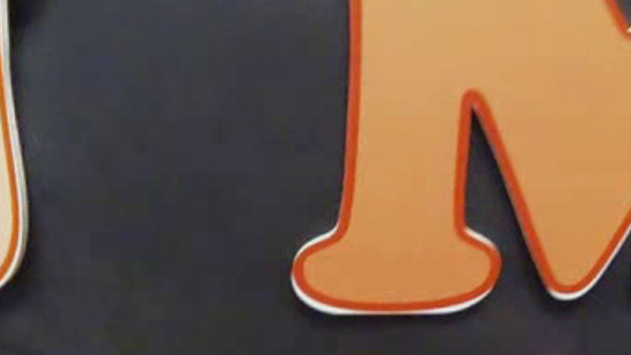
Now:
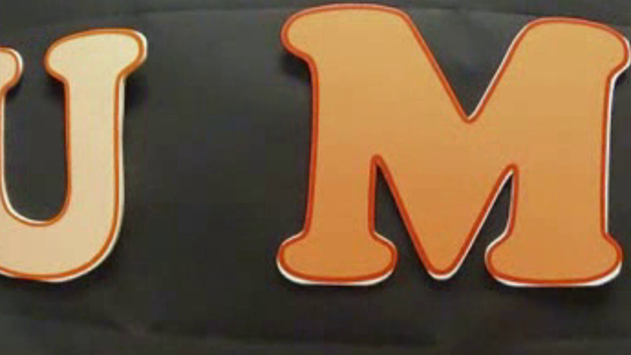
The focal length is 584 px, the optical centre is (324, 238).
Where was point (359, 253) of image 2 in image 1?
[436, 263]
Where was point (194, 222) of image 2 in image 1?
[149, 211]
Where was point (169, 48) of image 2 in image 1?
out of view
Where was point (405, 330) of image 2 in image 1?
out of view
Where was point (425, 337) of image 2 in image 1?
out of view
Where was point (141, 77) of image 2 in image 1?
out of view
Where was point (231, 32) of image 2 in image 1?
out of view
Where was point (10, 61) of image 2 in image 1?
out of view
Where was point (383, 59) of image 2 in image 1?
out of view
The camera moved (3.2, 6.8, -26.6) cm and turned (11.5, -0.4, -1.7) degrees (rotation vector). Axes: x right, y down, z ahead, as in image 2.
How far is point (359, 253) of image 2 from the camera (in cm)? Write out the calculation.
In image 1: (436, 263)
Lens distortion: small
Without the rotation = (436, 263) rotated by (-11.5, 0.4, 1.7) degrees = (441, 387)
Disparity in y = 387 - 253 = 134 px
Pixels from centre = 387 - 238 = 149 px
Depth = (focal length * move down - pixels from centre * move ahead) / disparity = (584 * 6.8 - 149 * (-26.6)) / 134 = (3971.2 - (-3963.4)) / 134 = 7934.6 / 134 = 59.2 cm
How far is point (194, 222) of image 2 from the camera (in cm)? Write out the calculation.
In image 1: (149, 211)
Lens distortion: small
Without the rotation = (149, 211) rotated by (-11.5, 0.4, 1.7) degrees = (151, 324)
Disparity in y = 324 - 222 = 102 px
Pixels from centre = 324 - 238 = 86 px
Depth = (focal length * move down - pixels from centre * move ahead) / disparity = (584 * 6.8 - 86 * (-26.6)) / 102 = (3971.2 - (-2287.6)) / 102 = 6258.8 / 102 = 61.4 cm
